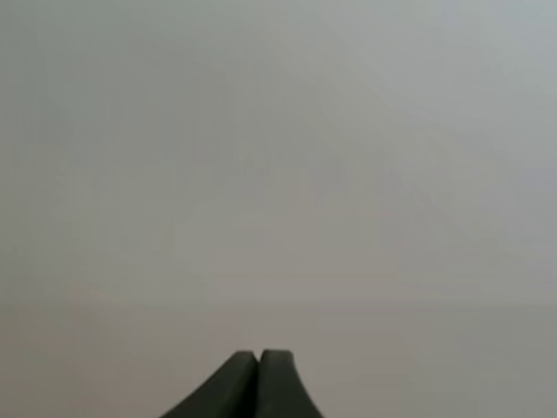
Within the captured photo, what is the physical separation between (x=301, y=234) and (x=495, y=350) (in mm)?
172

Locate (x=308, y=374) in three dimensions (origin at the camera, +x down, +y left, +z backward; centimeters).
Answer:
(13.8, -2.5, -41.0)

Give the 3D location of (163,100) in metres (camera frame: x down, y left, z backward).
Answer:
(-0.071, 0.075, -0.339)

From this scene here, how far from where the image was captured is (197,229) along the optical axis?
0.38 m

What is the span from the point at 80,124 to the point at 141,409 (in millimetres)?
275

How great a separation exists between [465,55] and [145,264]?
0.904ft

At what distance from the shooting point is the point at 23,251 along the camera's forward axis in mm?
423

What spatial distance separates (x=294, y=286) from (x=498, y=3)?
9.05 inches

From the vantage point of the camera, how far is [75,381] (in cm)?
48.1

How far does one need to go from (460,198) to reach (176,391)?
0.30 meters

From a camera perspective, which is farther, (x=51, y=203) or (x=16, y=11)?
(x=51, y=203)

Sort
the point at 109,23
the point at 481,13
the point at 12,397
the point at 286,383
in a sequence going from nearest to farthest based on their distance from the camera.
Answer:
the point at 286,383
the point at 481,13
the point at 109,23
the point at 12,397

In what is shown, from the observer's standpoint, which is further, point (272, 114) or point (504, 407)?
point (504, 407)

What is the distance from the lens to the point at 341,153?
0.33 metres

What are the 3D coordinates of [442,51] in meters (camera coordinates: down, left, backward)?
(-0.092, -0.097, -0.291)

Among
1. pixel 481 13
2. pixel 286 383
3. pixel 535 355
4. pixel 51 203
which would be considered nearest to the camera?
pixel 286 383

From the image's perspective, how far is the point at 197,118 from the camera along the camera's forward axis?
0.34m

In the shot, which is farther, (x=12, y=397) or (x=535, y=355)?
(x=12, y=397)

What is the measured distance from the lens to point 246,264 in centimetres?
37.9

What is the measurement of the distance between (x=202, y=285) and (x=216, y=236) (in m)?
0.05

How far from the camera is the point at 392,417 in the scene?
0.41 m

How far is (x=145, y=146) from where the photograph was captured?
1.170 feet

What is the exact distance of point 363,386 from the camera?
0.40 m
